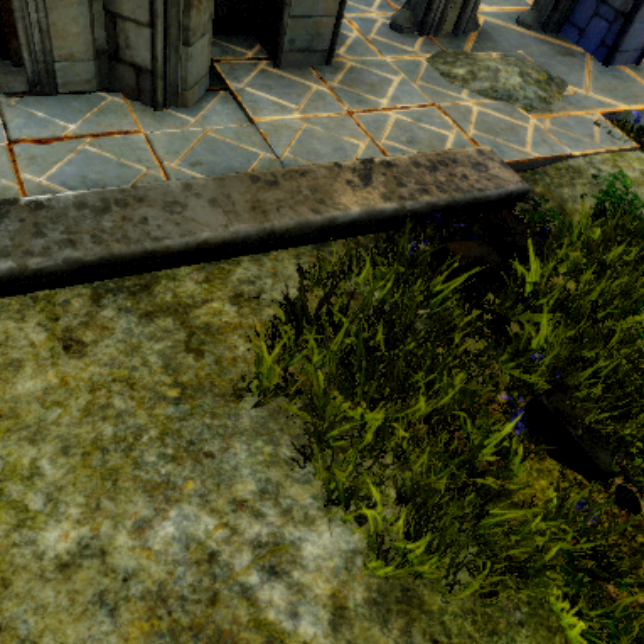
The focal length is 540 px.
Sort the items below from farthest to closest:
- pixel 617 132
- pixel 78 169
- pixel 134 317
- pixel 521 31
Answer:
pixel 521 31, pixel 617 132, pixel 78 169, pixel 134 317

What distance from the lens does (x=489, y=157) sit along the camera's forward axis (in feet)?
18.6

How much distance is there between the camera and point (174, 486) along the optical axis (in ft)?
8.54

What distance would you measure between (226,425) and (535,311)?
8.78ft

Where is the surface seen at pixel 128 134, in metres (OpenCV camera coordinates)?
(-1.71, -1.61, 4.80)

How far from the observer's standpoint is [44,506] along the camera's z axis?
7.89 feet

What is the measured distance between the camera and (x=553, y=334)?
411 centimetres

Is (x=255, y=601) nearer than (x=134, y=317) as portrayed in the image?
Yes

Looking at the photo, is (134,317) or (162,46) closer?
(134,317)

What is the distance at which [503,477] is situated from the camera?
297 cm

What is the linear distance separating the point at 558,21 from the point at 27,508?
364 inches

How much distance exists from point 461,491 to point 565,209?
12.8ft

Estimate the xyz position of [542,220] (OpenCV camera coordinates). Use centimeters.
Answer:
(205, -92, 549)

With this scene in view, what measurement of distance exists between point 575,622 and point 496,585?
35cm

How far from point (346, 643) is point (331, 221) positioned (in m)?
3.14

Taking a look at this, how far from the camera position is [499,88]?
6.85 meters

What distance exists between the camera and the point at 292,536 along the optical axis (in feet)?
8.19

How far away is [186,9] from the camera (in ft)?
15.5

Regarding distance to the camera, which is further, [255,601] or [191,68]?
[191,68]

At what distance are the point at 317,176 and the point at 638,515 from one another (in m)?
3.41

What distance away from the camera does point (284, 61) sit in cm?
611

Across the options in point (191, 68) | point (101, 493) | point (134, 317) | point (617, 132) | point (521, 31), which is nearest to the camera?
point (101, 493)

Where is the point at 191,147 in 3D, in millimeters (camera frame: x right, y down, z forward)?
(-1168, -1499, 4857)
